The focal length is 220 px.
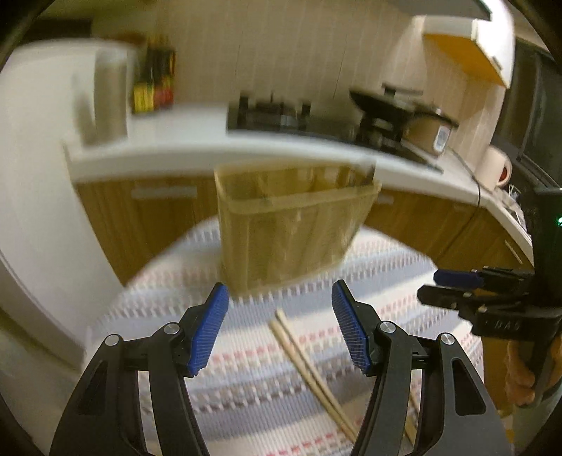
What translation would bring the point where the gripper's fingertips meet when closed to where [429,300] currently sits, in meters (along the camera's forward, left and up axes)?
(0.012, -0.124, -0.021)

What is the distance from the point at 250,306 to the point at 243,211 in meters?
0.142

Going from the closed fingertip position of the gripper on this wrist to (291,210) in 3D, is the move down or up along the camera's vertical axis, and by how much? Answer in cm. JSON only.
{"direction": "up", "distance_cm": 5.4}

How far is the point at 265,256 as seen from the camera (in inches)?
8.84

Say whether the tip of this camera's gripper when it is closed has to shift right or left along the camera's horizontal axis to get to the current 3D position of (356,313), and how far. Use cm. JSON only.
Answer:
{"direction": "right", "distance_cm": 3.4}

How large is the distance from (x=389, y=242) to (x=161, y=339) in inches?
16.38

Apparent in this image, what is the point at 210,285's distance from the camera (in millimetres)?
272

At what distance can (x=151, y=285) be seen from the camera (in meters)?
0.251

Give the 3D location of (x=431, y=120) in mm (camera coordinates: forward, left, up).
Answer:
(726, -701, 523)

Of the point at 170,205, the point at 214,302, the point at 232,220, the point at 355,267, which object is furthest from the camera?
the point at 170,205

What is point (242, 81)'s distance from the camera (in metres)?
0.718

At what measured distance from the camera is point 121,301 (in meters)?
0.221

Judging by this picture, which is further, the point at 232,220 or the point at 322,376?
the point at 322,376

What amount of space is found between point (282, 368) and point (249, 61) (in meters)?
0.963

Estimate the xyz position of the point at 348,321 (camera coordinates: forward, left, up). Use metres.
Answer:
(0.091, -0.031, -0.041)

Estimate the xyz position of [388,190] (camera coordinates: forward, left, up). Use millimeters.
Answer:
(496, -274, 108)

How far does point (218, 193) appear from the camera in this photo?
0.185 m

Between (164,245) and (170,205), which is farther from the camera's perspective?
(164,245)

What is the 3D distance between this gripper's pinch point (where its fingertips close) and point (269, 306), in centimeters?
14.7

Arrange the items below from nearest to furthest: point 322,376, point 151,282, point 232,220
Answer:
point 232,220
point 322,376
point 151,282

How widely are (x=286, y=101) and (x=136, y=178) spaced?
2.403 feet

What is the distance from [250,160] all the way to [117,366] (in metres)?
0.361

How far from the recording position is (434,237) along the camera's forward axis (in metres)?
0.718

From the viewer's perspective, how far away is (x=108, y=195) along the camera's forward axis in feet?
1.116

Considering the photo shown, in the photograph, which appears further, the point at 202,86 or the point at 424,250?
the point at 424,250

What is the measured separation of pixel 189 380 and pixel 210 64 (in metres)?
0.964

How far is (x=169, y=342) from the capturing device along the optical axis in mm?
64
